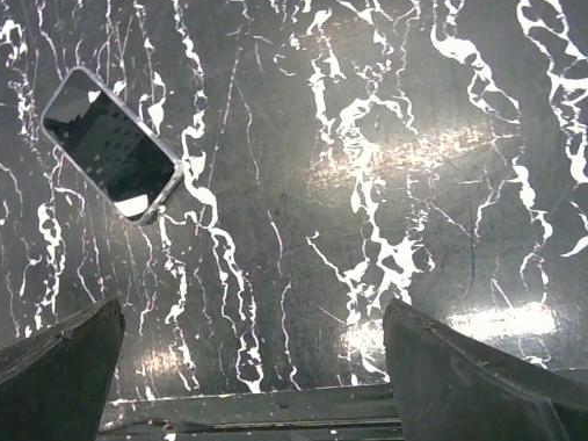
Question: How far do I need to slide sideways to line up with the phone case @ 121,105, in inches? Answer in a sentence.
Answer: In the left-right direction, the phone case @ 121,105 is displaced from the claw by 4.6 in to the left.

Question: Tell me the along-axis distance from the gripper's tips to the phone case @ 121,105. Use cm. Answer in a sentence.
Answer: Only counting the approach direction, the phone case @ 121,105 is forward of the fingertip plane by 27.8 cm.

